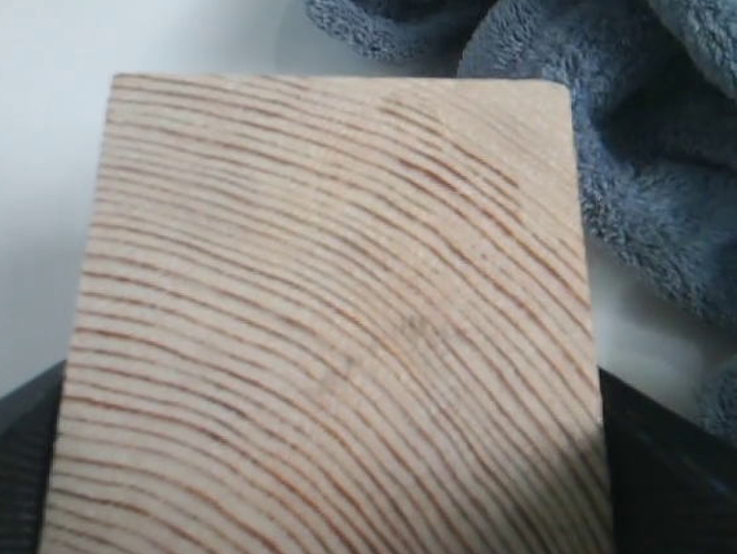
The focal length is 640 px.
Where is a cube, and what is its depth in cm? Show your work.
Position in the image: (323, 342)
Edges: (74, 331), (591, 331)
Size in pixels = 591 − 74 = 517 px
Physical size ≈ 7.2 cm
Distance from the camera = focal length × physical size ÷ size in pixels = 640 × 7.2 ÷ 517 = 8.9 cm
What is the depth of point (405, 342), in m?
0.088
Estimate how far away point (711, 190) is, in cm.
15.5
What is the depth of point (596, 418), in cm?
8.7
